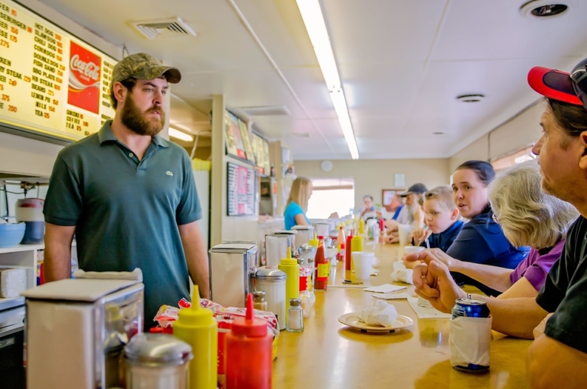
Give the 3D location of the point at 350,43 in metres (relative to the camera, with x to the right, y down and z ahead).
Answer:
(0.49, -1.31, 3.72)

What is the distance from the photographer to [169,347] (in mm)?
645

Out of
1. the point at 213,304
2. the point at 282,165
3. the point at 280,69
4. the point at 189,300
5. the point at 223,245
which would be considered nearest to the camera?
the point at 213,304

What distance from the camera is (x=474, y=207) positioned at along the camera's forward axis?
2624 mm

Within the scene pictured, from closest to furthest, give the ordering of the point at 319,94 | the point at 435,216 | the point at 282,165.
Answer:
the point at 435,216 → the point at 319,94 → the point at 282,165

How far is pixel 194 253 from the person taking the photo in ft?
7.21

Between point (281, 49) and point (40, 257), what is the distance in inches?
101

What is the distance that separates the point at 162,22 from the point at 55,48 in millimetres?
775

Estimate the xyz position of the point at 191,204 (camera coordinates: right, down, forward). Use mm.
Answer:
(-521, 49, 2189)

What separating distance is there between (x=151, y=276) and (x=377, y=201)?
10.9 m

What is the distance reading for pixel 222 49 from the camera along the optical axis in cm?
385

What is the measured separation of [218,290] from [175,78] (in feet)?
4.12

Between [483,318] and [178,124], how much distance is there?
6.54 metres

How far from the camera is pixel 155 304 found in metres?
1.94

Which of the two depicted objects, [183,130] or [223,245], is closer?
[223,245]

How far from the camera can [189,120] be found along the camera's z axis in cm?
677

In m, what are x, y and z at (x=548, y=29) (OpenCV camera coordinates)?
(2.01, -1.30, 3.38)

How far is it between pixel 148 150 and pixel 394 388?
153 centimetres

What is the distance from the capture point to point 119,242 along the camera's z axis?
1.89 metres

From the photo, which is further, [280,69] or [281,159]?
[281,159]

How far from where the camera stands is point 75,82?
3146 mm

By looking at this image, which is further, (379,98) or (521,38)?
(379,98)

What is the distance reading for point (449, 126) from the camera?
760 centimetres
